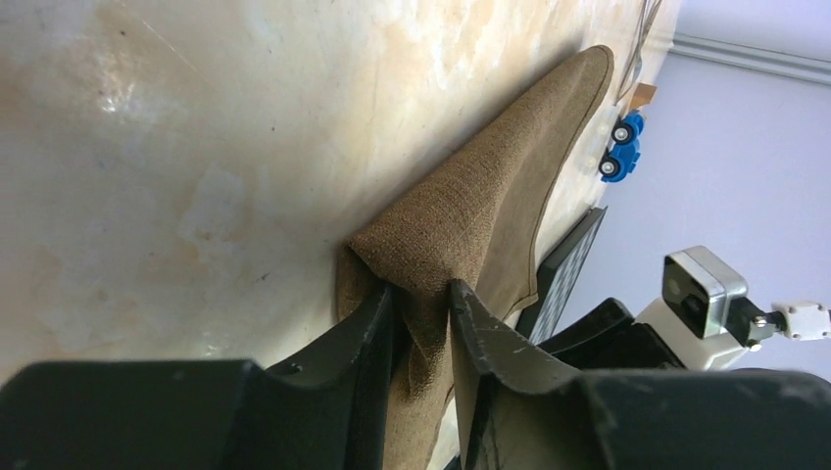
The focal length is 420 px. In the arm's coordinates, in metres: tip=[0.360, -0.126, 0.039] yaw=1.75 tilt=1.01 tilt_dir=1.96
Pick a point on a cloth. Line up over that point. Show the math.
Cloth: at (454, 232)
Spot straight below the gripper: (422, 289)
Gap right in the picture ≈ 0.018 m
Gap up in the picture ≈ 0.015 m
Picture right, in the arm's axes = (cos(yaw), sin(yaw)) = (cos(1.75), sin(1.75)) = (-0.178, 0.984)
Picture up, in the arm's axes = (-sin(yaw), cos(yaw)) = (-0.984, -0.178)
Move = gap right · picture right + gap up · picture up = 0.018 · (-0.178, 0.984) + 0.015 · (-0.984, -0.178) = (-0.018, 0.015) m
Target = tip + move = (0.360, -0.126) + (-0.018, 0.015) = (0.342, -0.111) m
Length of the move = √((-0.018)² + 0.015²) = 0.023 m
Lined up before moving (within 0.02 m)? 0.023 ≥ 0.02, so no
